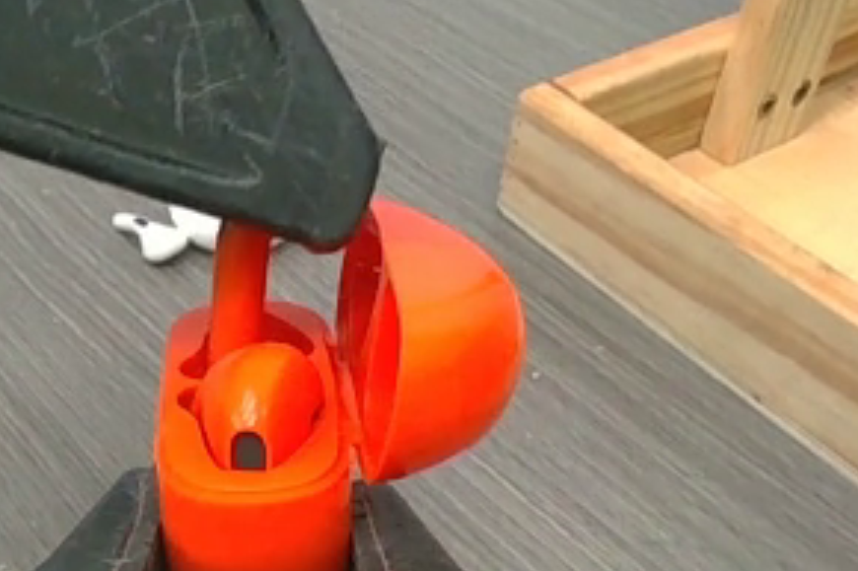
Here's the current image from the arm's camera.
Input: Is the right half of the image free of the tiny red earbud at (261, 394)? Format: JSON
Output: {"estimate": "yes"}
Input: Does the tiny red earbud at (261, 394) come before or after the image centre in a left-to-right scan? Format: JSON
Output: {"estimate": "before"}
